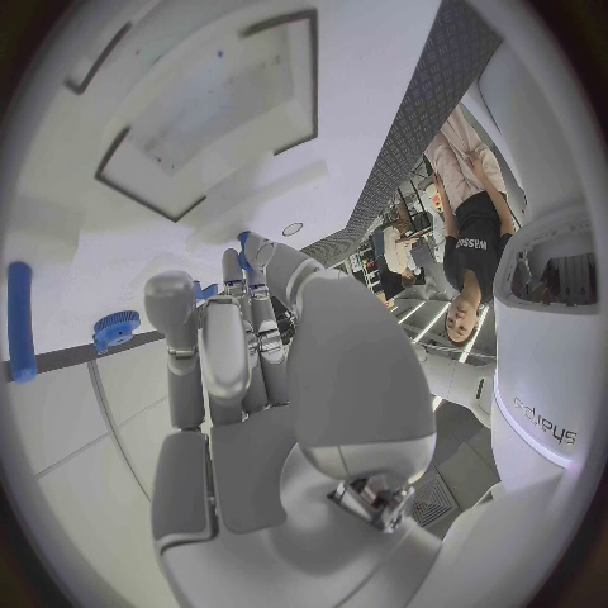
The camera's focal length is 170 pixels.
1. Let me know the depth of the point at column 269, row 195. Answer in centimetres. No need to be exact.
10 centimetres
2. Let me know the depth of the point at column 181, row 250. Answer in centimetres. No need to be exact.
11 centimetres
3. Let me know the depth of the point at column 210, row 250. Answer in centimetres. No need to be exact.
13 centimetres
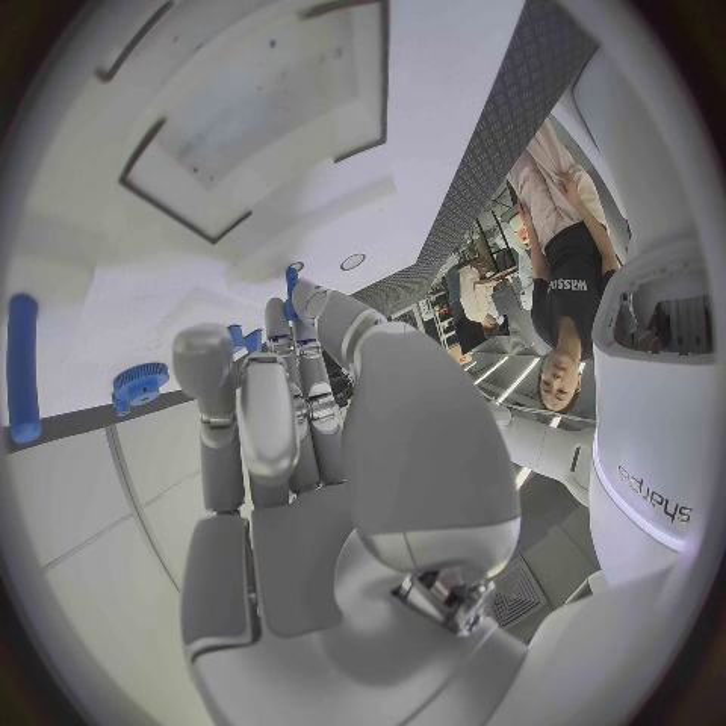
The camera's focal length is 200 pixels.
4. Let me know the depth of the point at column 315, row 161. Answer in centimetres. No need to be exact.
5 centimetres
5. Let me know the depth of the point at column 442, row 145. Answer in centimetres. No need to be exact.
8 centimetres
6. Let me know the depth of the point at column 386, row 152. Answer in centimetres. No need to be exact.
7 centimetres
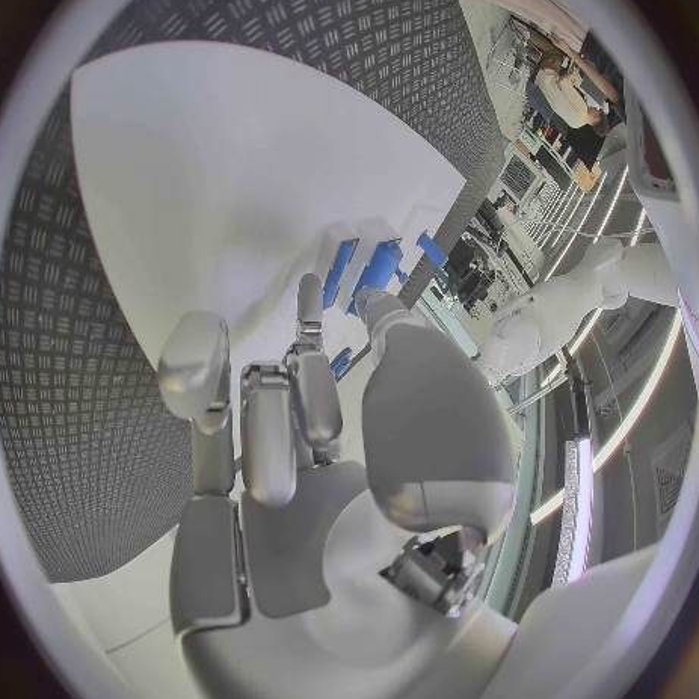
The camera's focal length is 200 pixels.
7. Let me know the depth of the point at column 280, row 299. Answer in centimetres. No need to be exact.
13 centimetres
8. Let me know the depth of the point at column 325, row 243. Answer in centimetres. No need to be exact.
12 centimetres
9. Let me know the depth of the point at column 358, row 249. Answer in centimetres. No need to be exact.
13 centimetres
